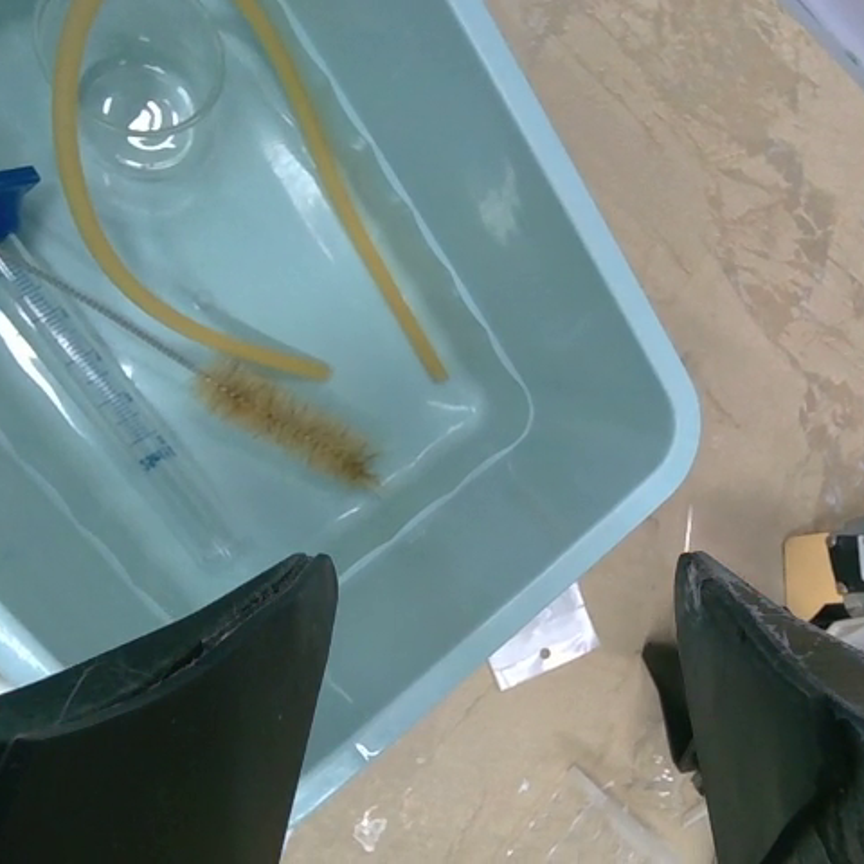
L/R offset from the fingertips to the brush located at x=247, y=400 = left 12cm
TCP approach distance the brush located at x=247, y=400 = 16cm
